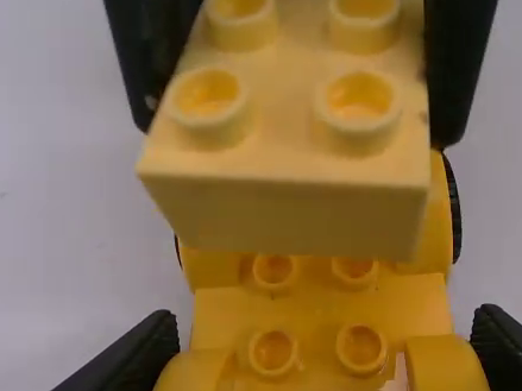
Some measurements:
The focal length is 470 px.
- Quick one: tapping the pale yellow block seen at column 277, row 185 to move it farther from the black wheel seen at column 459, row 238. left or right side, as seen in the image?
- Right.
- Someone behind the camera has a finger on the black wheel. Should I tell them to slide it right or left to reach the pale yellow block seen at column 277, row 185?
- Left.
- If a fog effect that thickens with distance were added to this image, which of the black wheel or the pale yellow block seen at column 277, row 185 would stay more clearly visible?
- The pale yellow block.
